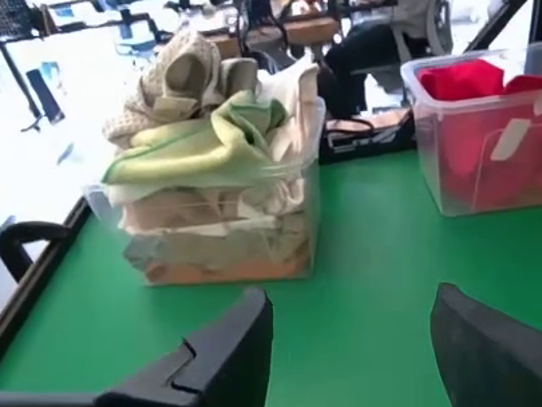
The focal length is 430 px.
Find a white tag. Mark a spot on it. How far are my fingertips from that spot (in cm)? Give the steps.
Where the fingertips would meet: pixel (350, 309), depth ≈ 11.0 cm
White tag: pixel (513, 135), depth ≈ 57.3 cm
Ahead = object depth − fingertip depth = 57.3 − 11.0 = 46.3 cm
Right of the fingertips ≈ 26.0 cm
Down from the fingertips ≈ -14.9 cm
Distance = √(ahead² + right² + down²) = √(46.3² + 26.0² + (-14.9)²) = 55.2 cm
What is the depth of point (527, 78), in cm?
56.3
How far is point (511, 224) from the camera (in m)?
0.622
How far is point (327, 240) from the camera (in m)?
0.661
